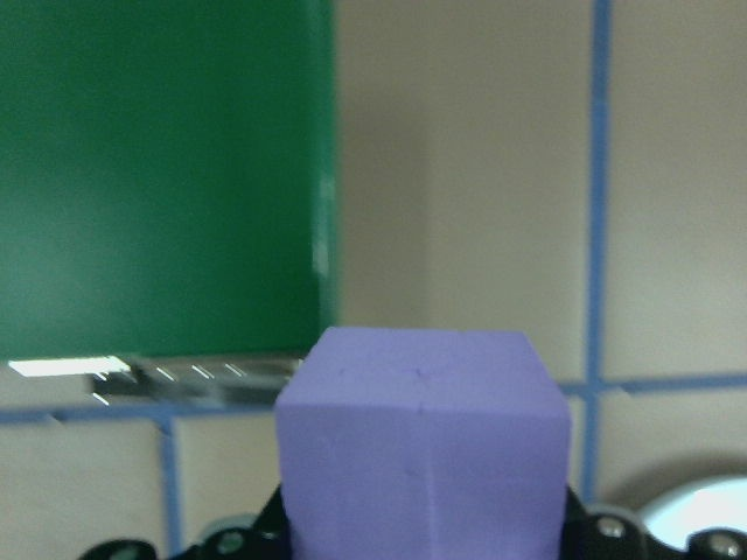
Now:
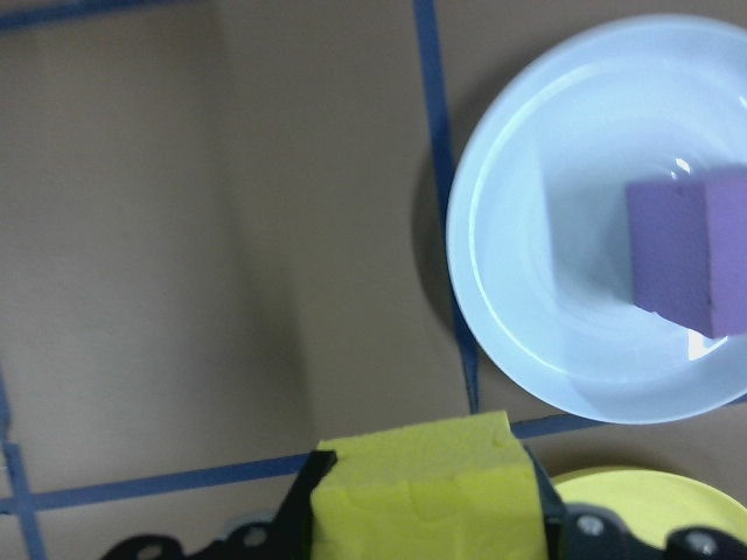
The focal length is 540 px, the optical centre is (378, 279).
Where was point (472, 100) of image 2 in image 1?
[638, 502]
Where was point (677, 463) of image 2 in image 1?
out of view
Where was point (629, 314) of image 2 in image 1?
out of view
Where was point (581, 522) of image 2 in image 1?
on the gripper
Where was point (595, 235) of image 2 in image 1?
out of view
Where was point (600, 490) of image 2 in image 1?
out of view
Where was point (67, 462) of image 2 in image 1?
out of view
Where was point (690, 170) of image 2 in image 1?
out of view
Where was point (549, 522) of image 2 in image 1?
on the gripper
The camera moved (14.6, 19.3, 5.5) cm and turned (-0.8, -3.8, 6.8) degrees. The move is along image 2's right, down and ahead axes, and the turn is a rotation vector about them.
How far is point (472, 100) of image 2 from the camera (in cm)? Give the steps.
Same point in image 1: (638, 502)
Lens distortion: small
Corrected for the turn = (638, 502) rotated by (0.8, 3.8, -6.8) degrees = (707, 466)
Shift in y = 466 - 100 = 366 px
Pixels from centre = 466 - 279 = 187 px
Depth = (focal length · move down - pixels from centre · move ahead) / shift = (540 · 19.3 - 187 · 5.5) / 366 = (10422 - 1028.5) / 366 = 9393.5 / 366 = 25.7 cm
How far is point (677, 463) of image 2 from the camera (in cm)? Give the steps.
Same point in image 1: out of view, so can't triangulate
Depth ≈ 28.4 cm
